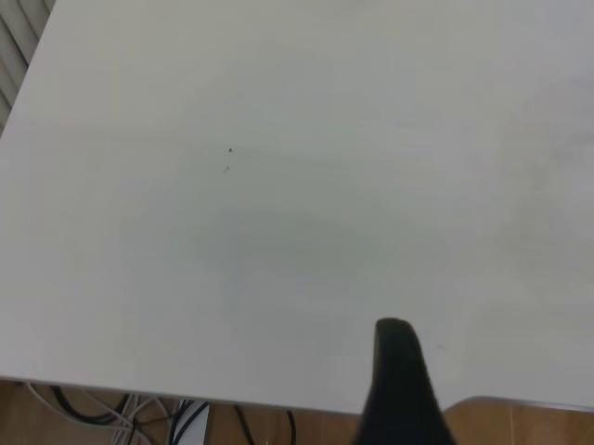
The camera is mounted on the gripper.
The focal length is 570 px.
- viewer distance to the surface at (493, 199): 537 millimetres
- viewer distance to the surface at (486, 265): 508 millimetres
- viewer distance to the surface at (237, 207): 528 millimetres
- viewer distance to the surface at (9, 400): 1241 millimetres
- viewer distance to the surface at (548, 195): 540 millimetres
